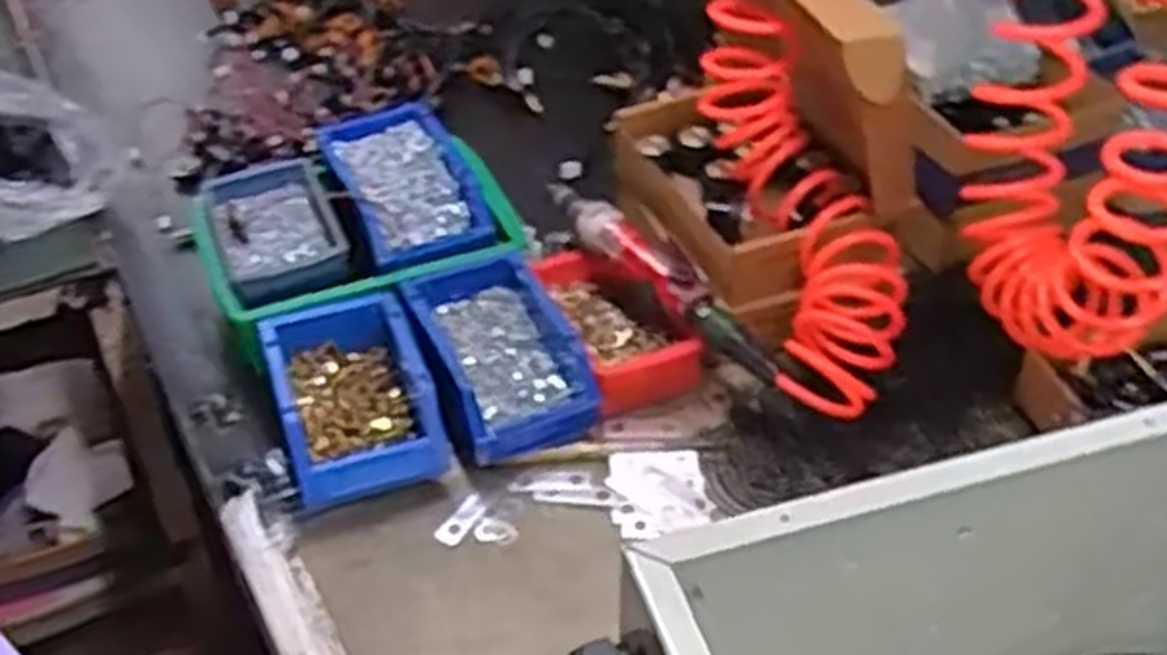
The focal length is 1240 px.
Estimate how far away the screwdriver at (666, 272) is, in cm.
96.9
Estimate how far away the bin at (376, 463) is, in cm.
90.9
